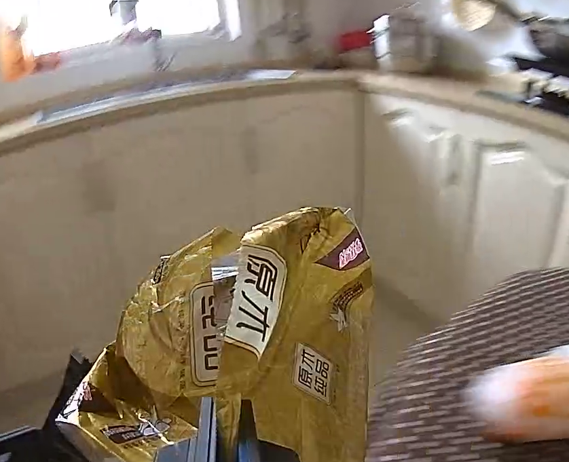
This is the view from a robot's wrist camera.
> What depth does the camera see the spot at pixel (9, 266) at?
roughly 91.6 centimeters
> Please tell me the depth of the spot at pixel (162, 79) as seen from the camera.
roughly 142.6 centimeters
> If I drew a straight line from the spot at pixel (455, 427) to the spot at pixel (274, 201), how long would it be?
roughly 113.0 centimeters
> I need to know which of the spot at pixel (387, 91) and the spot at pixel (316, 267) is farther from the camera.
the spot at pixel (387, 91)
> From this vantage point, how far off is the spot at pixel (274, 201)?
roughly 131.0 centimeters
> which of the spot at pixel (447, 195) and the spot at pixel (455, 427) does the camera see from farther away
the spot at pixel (447, 195)
